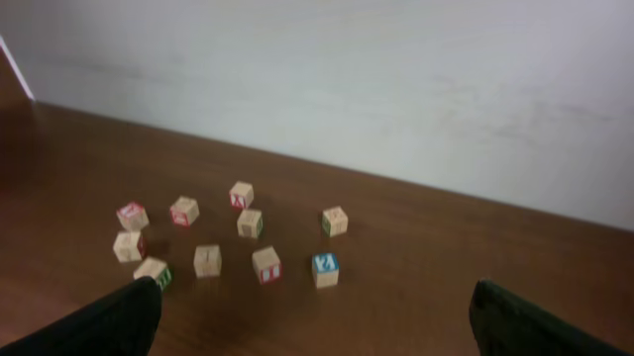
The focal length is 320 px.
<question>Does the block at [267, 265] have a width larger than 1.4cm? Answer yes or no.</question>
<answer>Yes.</answer>
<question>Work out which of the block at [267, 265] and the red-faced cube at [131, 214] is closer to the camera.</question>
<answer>The block.</answer>
